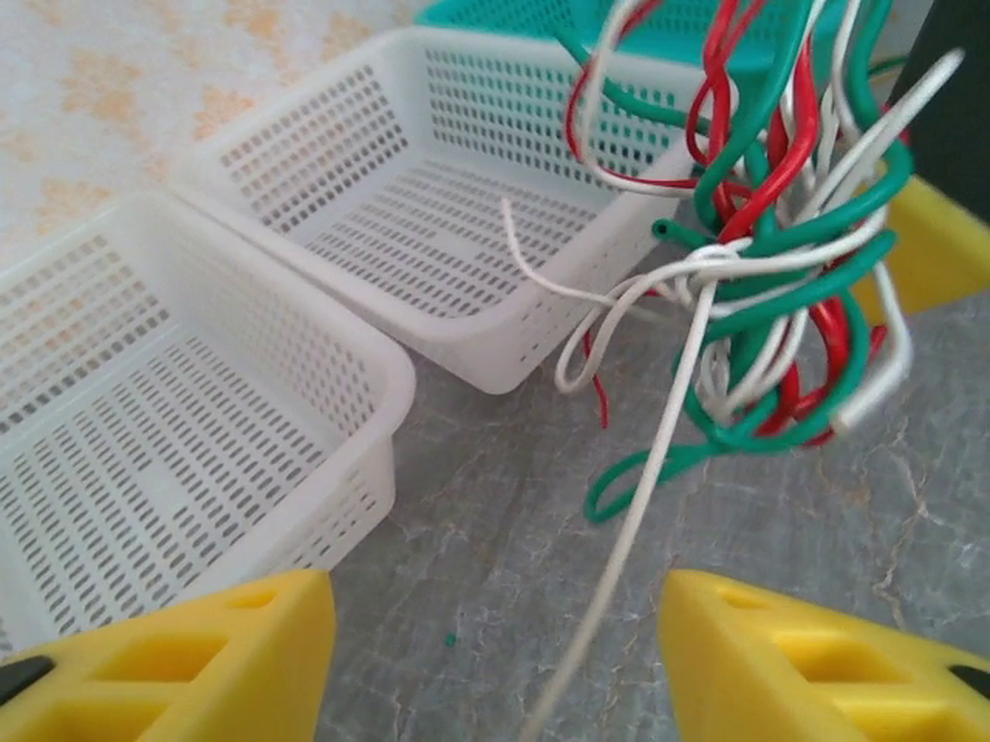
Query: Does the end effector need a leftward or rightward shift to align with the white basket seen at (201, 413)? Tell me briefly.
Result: Going by the photo, left.
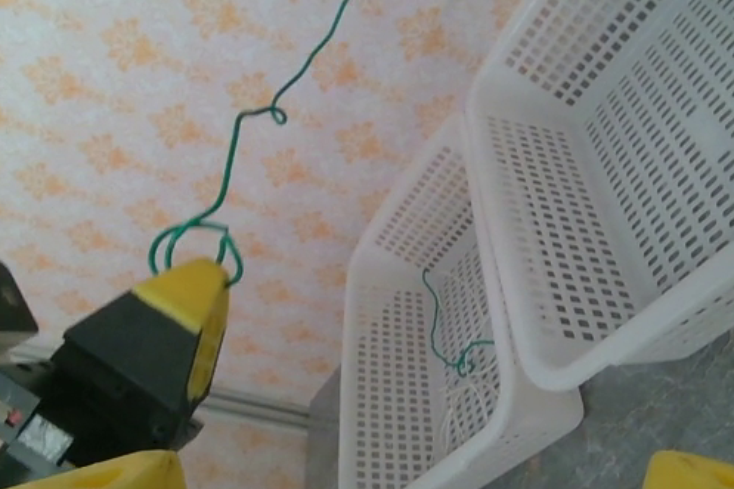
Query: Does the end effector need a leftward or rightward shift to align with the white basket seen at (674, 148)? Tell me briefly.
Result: Going by the photo, right.
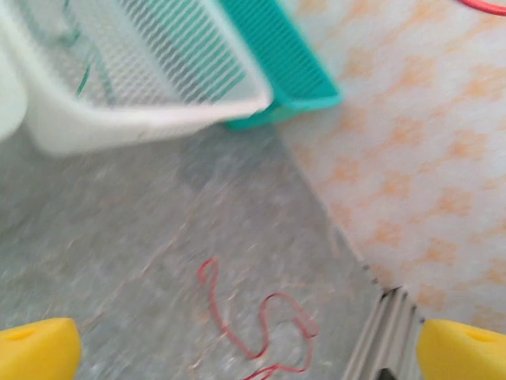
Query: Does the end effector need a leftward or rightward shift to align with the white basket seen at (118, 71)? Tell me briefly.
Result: Going by the photo, left.
